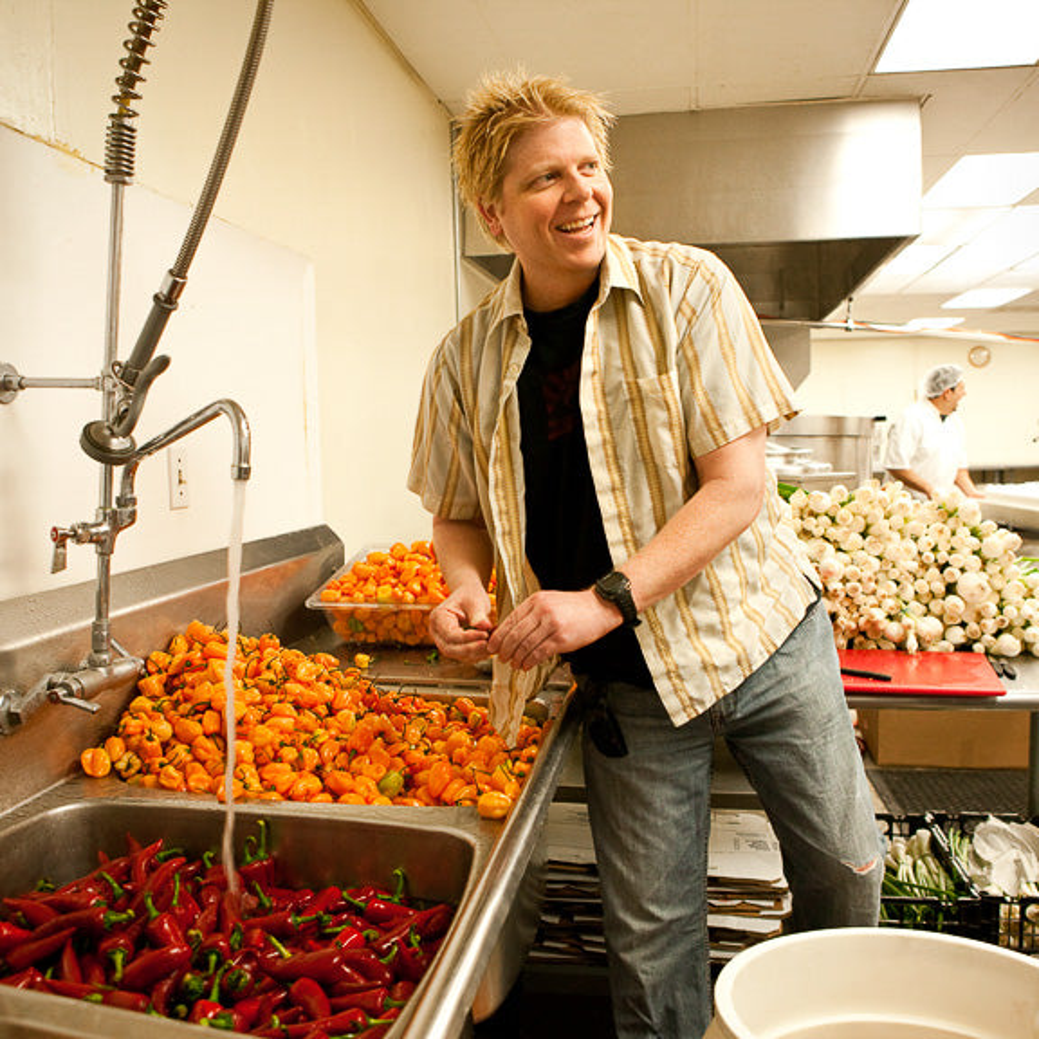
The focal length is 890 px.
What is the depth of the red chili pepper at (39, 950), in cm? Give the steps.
Edge pixels: (6, 965), (75, 931)
Real size ≈ 9.1 cm
Size in the image = √((75 - 6)² + (965 - 931)²) = 77 px
Distance from the camera = focal length × real size / size in the image = 890 × 9.1 / 77 = 105.2 cm
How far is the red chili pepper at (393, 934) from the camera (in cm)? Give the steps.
Edge pixels: (372, 947), (415, 923)
Real size ≈ 6.2 cm
Size in the image = √((415 - 372)² + (947 - 923)²) = 49 px
Distance from the camera = focal length × real size / size in the image = 890 × 6.2 / 49 = 112.6 cm
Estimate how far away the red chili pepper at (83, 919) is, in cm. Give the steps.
Edge pixels: (42, 924), (130, 919)
Real size ≈ 10.8 cm
Size in the image = √((130 - 42)² + (924 - 919)²) = 88 px
Distance from the camera = focal length × real size / size in the image = 890 × 10.8 / 88 = 109.2 cm
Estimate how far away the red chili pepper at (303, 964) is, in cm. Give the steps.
Edge pixels: (263, 971), (345, 959)
Real size ≈ 9.8 cm
Size in the image = √((345 - 263)² + (971 - 959)²) = 83 px
Distance from the camera = focal length × real size / size in the image = 890 × 9.8 / 83 = 105.1 cm
